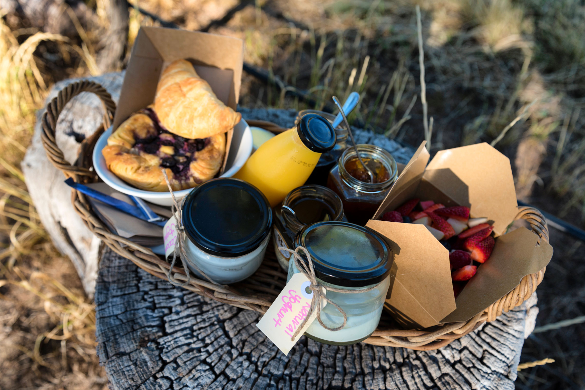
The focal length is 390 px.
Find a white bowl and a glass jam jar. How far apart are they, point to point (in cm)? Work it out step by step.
White bowl: pixel (165, 197), depth ≈ 37.9 cm
Glass jam jar: pixel (349, 274), depth ≈ 27.3 cm
Offset in the image plane ≈ 17.0 cm
Depth offset = 37.9 - 27.3 = 10.6 cm
Total distance = sqrt(offset in the image plane^2 + depth offset^2) = sqrt(17.0^2 + 10.6^2) = 20.0 cm
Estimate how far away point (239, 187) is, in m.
0.352
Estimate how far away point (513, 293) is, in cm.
30.6
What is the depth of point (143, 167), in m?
0.394
